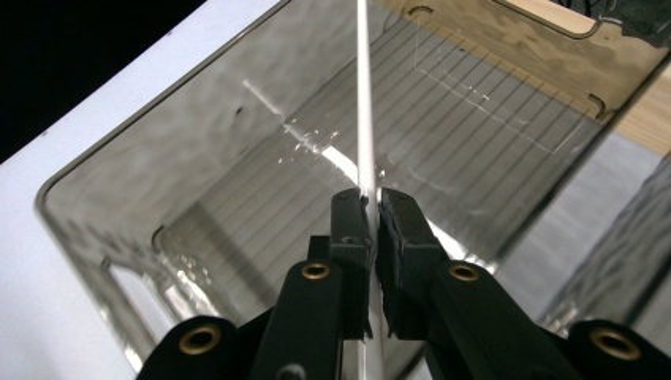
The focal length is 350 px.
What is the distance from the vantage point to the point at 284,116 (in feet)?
0.763

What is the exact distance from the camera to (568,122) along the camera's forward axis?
0.206m

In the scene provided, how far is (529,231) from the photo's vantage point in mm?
186

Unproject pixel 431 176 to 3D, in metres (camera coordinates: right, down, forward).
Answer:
(0.057, -0.008, 0.206)

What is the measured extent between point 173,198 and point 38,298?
0.108 m

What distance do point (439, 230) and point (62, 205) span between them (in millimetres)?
185

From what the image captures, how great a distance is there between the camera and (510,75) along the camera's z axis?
8.82 inches

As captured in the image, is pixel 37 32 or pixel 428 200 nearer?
pixel 428 200

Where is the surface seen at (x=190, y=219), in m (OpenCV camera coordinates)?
(-0.092, 0.019, 0.219)

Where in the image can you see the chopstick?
(363, 95)

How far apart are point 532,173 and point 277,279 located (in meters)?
0.159

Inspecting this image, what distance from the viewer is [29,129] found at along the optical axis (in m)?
0.278

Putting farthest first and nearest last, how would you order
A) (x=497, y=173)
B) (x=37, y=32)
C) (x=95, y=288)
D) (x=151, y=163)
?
(x=37, y=32), (x=497, y=173), (x=151, y=163), (x=95, y=288)

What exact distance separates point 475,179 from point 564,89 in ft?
0.275

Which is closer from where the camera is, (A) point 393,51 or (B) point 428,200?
(B) point 428,200

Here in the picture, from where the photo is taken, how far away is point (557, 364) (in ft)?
0.157

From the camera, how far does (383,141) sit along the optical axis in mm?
218

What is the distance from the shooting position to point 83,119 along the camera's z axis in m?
0.265
